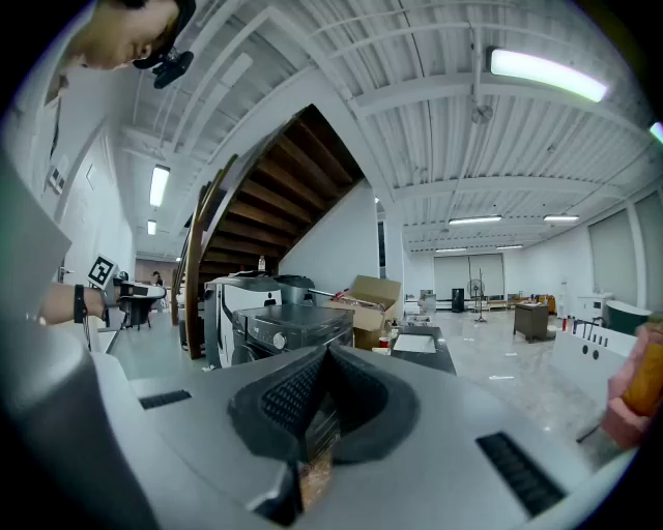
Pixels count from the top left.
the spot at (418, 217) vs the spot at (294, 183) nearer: The spot at (294, 183).
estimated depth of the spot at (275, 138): 1.0 m.
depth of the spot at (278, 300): 1.4 m.
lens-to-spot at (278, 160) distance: 1.3 m.
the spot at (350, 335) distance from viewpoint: 0.9 m.
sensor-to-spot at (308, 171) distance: 1.5 m.
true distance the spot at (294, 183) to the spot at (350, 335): 1.6 m.
